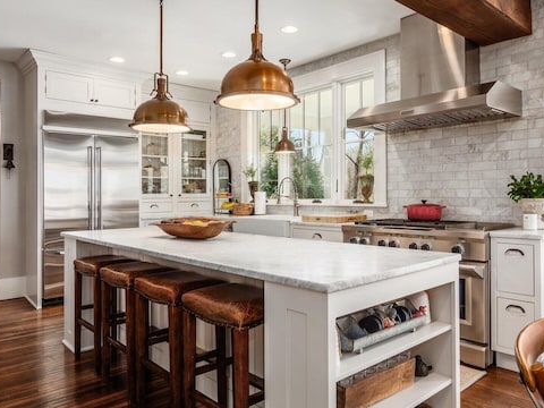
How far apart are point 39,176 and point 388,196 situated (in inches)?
145

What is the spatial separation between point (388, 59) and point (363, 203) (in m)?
1.44

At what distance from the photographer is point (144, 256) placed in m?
3.18

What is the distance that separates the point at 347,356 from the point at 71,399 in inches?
70.5

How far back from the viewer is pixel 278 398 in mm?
1679

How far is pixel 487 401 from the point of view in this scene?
8.27ft

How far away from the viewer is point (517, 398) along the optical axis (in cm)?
255

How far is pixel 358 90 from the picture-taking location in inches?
187

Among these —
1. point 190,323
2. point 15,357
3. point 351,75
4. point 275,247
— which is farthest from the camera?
point 351,75

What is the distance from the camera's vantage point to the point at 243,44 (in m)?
4.61

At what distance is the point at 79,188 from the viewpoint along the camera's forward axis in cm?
515

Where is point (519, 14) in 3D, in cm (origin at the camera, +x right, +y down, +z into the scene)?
(179, -137, 316)

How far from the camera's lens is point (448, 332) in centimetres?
211

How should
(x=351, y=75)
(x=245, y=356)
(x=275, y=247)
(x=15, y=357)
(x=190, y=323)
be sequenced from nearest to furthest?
1. (x=245, y=356)
2. (x=190, y=323)
3. (x=275, y=247)
4. (x=15, y=357)
5. (x=351, y=75)

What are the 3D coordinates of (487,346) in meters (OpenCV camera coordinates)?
(1.49, 0.98, 3.03)

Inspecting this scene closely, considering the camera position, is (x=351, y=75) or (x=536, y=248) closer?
(x=536, y=248)

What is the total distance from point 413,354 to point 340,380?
0.77 metres

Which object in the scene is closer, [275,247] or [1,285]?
[275,247]

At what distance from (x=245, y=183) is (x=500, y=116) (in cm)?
355

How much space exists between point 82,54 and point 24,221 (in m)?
2.08

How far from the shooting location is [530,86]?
334cm

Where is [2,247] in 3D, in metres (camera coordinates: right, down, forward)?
(-3.13, 0.51, 5.40)

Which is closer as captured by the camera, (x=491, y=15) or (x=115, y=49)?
(x=491, y=15)
